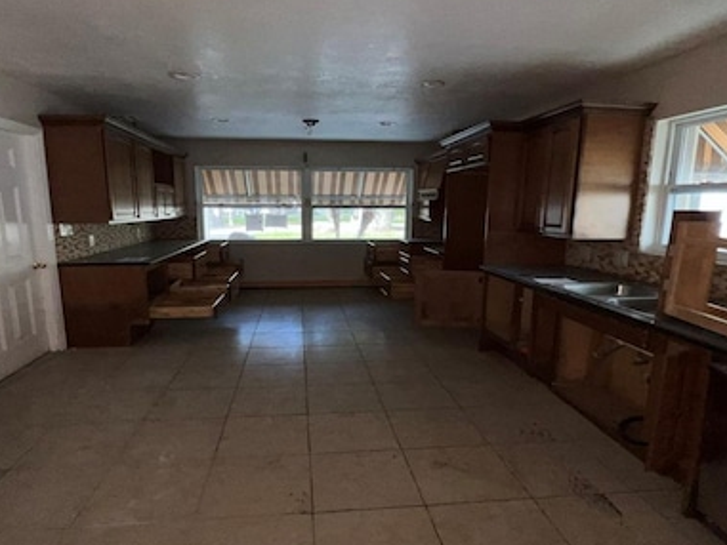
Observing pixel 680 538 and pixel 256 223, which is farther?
pixel 256 223

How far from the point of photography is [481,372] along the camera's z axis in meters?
3.52

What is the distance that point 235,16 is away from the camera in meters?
2.13

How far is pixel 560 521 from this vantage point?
191cm

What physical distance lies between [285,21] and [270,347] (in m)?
2.85

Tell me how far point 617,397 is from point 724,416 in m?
1.41

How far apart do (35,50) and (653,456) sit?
440 cm

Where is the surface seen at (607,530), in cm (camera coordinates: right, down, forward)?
(107, 113, 187)

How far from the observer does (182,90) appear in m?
3.55

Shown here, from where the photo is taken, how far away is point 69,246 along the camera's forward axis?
3.98 meters

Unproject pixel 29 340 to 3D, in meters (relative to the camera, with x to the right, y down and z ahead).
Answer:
(-2.95, 0.59, 3.53)

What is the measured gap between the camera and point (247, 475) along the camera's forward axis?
7.09 feet

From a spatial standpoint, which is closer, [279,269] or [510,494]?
[510,494]

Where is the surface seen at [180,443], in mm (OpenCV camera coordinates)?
(-1097, 1010, 2429)

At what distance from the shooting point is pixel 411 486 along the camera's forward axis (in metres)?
2.11

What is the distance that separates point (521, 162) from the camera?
12.7 feet

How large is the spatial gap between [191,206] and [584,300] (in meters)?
5.79

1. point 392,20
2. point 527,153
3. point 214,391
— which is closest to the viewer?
point 392,20

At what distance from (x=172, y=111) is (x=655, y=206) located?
4.67 m

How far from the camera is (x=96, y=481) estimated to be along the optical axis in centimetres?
209

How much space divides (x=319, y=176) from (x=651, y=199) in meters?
4.69

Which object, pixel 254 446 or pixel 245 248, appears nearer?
pixel 254 446

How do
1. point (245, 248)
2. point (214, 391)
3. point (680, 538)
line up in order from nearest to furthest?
point (680, 538) → point (214, 391) → point (245, 248)
